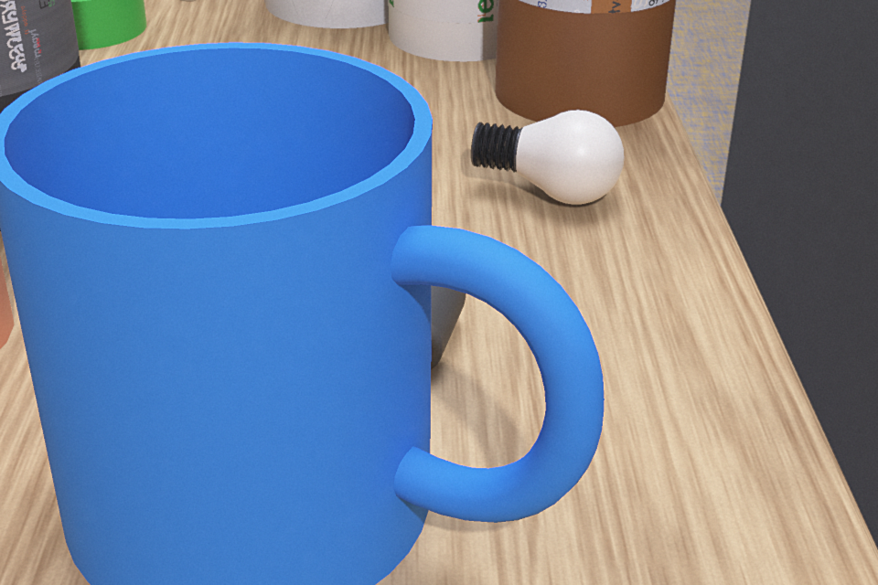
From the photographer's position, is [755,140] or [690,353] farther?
[755,140]

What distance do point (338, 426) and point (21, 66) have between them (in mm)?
176

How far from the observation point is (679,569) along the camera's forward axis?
0.240 m

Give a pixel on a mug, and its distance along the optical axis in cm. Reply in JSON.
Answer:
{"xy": [261, 324], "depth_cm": 19.2}

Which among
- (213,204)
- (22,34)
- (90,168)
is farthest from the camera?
(22,34)

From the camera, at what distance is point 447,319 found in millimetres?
292

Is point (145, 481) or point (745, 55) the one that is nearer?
point (145, 481)

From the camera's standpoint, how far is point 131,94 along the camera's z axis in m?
0.239

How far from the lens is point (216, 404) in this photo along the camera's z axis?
0.198 metres

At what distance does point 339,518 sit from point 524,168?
16.5cm

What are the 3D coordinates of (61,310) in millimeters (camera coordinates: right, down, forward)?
(-60, 3, 196)

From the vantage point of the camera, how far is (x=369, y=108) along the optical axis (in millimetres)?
237

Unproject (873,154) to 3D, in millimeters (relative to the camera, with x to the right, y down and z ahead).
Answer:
(403, -128, 1141)

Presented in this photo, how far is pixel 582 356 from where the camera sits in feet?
0.645

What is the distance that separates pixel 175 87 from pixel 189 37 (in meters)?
0.250

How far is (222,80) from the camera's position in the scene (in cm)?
24.5

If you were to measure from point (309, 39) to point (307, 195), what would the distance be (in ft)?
0.780

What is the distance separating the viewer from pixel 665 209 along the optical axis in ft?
1.196
